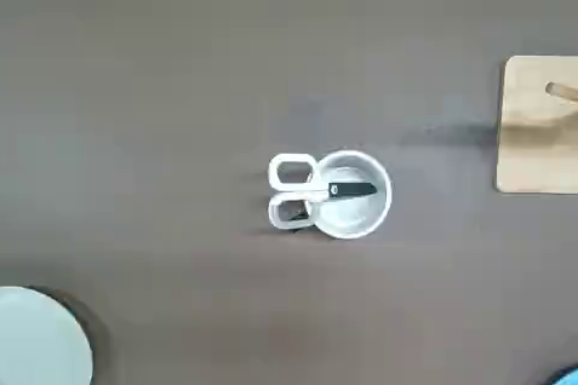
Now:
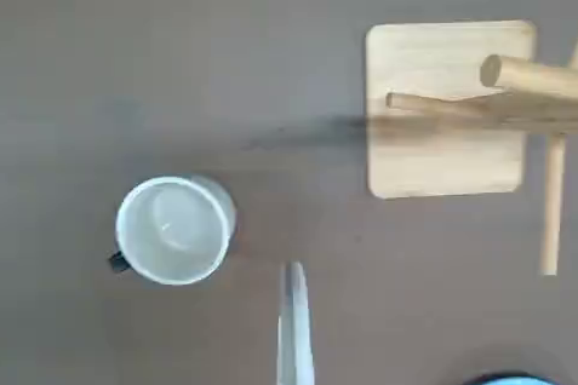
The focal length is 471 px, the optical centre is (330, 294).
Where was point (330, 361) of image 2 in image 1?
[446, 334]
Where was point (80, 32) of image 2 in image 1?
[287, 50]
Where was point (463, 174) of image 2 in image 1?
[575, 177]
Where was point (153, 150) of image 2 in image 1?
[326, 141]
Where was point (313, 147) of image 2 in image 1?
[452, 147]
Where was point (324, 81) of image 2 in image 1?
[466, 96]
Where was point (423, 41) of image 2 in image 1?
[549, 69]
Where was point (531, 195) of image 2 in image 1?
out of view
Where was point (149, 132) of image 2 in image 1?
[325, 127]
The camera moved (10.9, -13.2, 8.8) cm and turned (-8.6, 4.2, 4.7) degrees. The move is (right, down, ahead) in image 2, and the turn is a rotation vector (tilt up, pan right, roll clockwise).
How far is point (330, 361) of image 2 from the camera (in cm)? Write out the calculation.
Match in image 1: (446, 334)
Lens distortion: small
Without the rotation = (446, 334) rotated by (8.6, -4.2, -4.7) degrees = (410, 255)
Disparity in y = 255 - 361 = -106 px
Pixels from centre = 255 - 294 = -39 px
Depth = (focal length * move down - pixels from centre * move ahead) / disparity = (471 * (-13.2) - (-39) * 8.8) / (-106) = (-6217.2 - (-343.2)) / (-106) = -5874 / (-106) = 55.4 cm
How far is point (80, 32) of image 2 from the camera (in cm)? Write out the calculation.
Match in image 1: (287, 50)
Lens distortion: small
Without the rotation = (287, 50) rotated by (8.6, -4.2, -4.7) degrees = (221, -45)
Disparity in x = 221 - 80 = 141 px
Pixels from centre = 221 - 330 = -109 px
Depth = (focal length * move right - pixels from centre * move ahead) / disparity = (471 * 10.9 - (-109) * 8.8) / 141 = (5133.9 - (-959.2)) / 141 = 6093.1 / 141 = 43.2 cm
